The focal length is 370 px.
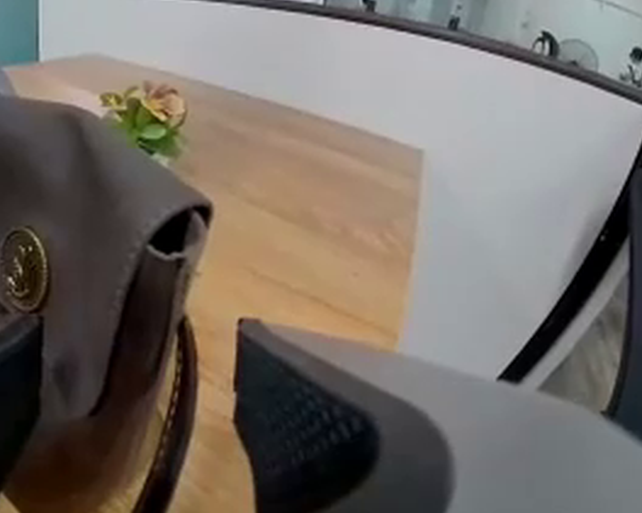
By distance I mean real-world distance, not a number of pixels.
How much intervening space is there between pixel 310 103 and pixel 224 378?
739 millimetres

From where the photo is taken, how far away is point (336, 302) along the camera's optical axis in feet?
1.277

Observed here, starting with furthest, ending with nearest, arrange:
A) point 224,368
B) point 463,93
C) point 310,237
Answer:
point 463,93, point 310,237, point 224,368

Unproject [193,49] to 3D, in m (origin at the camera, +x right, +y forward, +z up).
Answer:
(-0.310, 0.850, 0.551)

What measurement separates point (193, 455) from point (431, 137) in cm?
78.6

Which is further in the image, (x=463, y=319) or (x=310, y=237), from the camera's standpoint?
(x=463, y=319)

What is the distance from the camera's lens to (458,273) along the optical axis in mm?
1000

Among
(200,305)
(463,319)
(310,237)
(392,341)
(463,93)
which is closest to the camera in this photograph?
(200,305)

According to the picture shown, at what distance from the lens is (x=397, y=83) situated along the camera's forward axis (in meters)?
0.794

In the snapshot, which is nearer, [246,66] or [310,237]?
[310,237]

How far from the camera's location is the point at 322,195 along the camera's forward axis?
21.66 inches

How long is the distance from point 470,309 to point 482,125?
18.40 inches

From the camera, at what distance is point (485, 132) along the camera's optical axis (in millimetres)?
806

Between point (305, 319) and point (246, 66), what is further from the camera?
point (246, 66)

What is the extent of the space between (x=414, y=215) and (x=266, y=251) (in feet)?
0.863

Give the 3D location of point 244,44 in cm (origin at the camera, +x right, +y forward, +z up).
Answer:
(-15.8, 81.6, 51.9)

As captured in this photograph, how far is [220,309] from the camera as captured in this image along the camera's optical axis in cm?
33.0

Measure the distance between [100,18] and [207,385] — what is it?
1.170 m

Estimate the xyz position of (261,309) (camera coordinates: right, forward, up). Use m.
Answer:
(-0.052, 0.349, -0.049)

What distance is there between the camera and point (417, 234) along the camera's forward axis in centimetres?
54.0

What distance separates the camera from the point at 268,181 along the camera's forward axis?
540mm

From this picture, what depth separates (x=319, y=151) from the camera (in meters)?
0.683

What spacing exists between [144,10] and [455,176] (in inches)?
36.76
